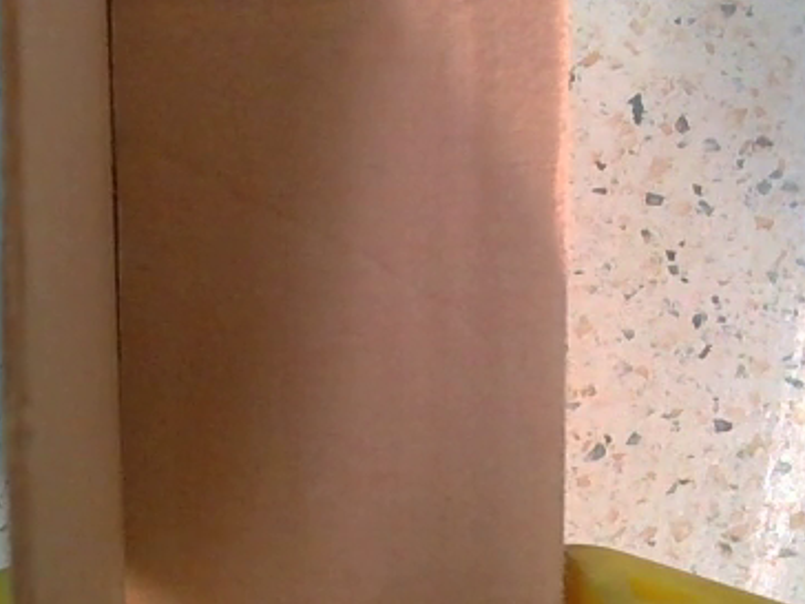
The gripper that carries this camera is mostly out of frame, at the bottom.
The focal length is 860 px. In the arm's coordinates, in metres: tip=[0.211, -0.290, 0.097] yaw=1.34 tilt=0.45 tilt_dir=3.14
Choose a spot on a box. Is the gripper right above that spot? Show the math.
Box: at (286, 377)
Going straight down, the gripper lands at: (349, 591)
Error right in the picture ≈ -0.003 m
Error up in the picture ≈ 0.027 m
Picture right, in the arm's axes = (cos(yaw), sin(yaw)) = (cos(1.34), sin(1.34)) = (0.229, 0.973)
Picture up, in the arm's axes = (-sin(yaw), cos(yaw)) = (-0.973, 0.229)
Move = error right × picture right + error up × picture up = -0.003 × (0.229, 0.973) + 0.027 × (-0.973, 0.229) = (-0.027, 0.003) m
Goal = tip + move = (0.211, -0.290) + (-0.027, 0.003) = (0.184, -0.287) m
Distance to move = √((-0.027)² + 0.003²) = 0.027 m
Lined up (within 0.02 m)? 0.027 ≥ 0.02, so no
